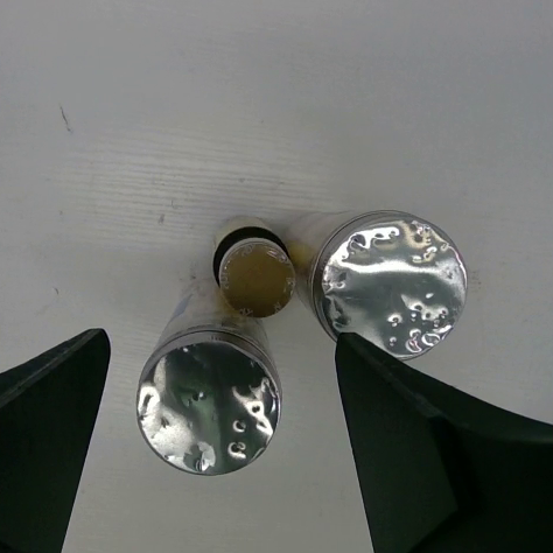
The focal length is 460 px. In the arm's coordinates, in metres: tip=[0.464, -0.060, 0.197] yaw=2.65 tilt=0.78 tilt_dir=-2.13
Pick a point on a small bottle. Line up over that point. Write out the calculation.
Small bottle: at (252, 267)
Spot straight below the gripper: (219, 322)
Gap right in the picture ≈ 0.011 m
Gap up in the picture ≈ 0.023 m
Picture right, in the arm's axes = (cos(yaw), sin(yaw)) = (cos(2.65), sin(2.65)) = (-0.882, 0.472)
Picture up, in the arm's axes = (-sin(yaw), cos(yaw)) = (-0.472, -0.882)
Move = gap right · picture right + gap up · picture up = 0.011 · (-0.882, 0.472) + 0.023 · (-0.472, -0.882) = (-0.021, -0.015) m
Target = tip + move = (0.464, -0.060) + (-0.021, -0.015) = (0.443, -0.075) m
Length of the move = √((-0.021)² + (-0.015)²) = 0.026 m
Lined up before the move (within 0.02 m)? 0.026 ≥ 0.02, so no
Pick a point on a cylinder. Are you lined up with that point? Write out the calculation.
Cylinder: at (209, 390)
Spot straight below the gripper: (219, 322)
Gap right in the picture ≈ -0.005 m
Gap up in the picture ≈ -0.024 m
Picture right, in the arm's axes = (cos(yaw), sin(yaw)) = (cos(2.65), sin(2.65)) = (-0.882, 0.472)
Picture up, in the arm's axes = (-sin(yaw), cos(yaw)) = (-0.472, -0.882)
Move = gap right · picture right + gap up · picture up = -0.005 · (-0.882, 0.472) + (-0.024) · (-0.472, -0.882) = (0.016, 0.019) m
Target = tip + move = (0.464, -0.060) + (0.016, 0.019) = (0.480, -0.041) m
Length of the move = √(0.016² + 0.019²) = 0.025 m
Lined up (within 0.02 m)? 0.025 ≥ 0.02, so no
